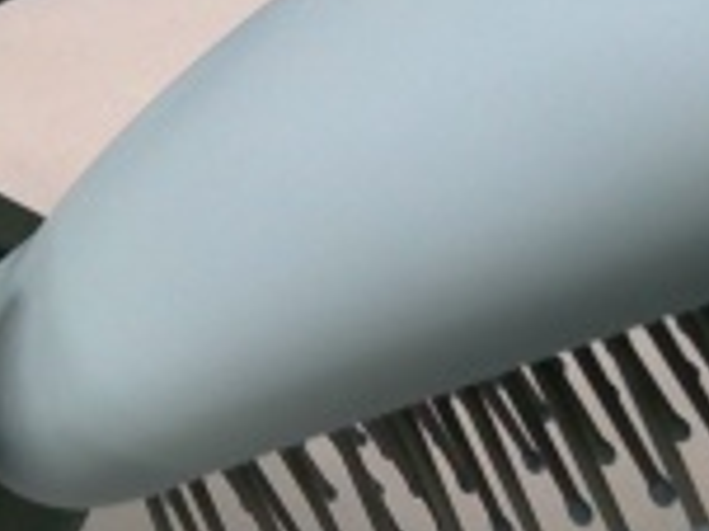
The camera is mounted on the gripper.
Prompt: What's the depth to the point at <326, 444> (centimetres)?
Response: 21.1

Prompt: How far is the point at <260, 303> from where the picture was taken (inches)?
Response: 2.9

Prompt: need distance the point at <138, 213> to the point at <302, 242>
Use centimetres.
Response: 1.8

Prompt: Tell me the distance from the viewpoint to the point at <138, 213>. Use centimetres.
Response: 8.2

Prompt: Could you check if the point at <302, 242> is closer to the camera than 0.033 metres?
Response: no

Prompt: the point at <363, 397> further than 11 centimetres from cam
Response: no

